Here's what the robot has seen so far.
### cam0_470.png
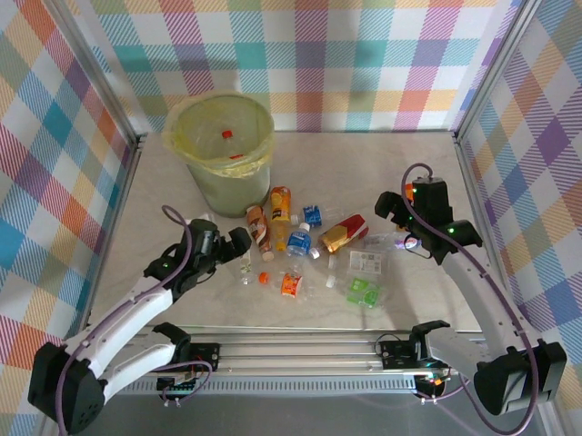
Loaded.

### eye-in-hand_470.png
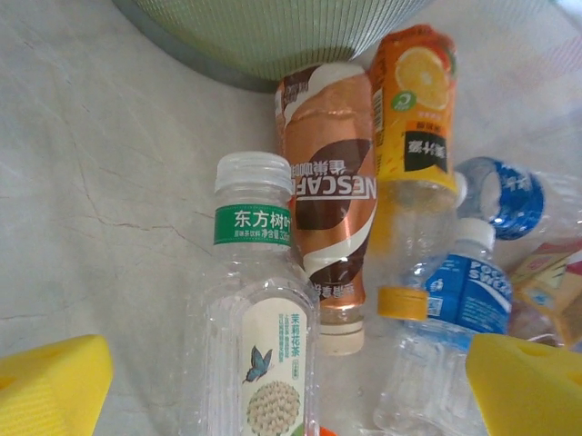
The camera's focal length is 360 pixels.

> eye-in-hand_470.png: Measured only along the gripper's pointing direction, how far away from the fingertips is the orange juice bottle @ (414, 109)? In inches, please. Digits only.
6.9
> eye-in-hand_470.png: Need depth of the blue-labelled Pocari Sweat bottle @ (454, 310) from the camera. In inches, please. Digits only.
8.7
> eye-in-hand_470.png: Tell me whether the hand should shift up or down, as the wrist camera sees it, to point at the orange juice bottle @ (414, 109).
up
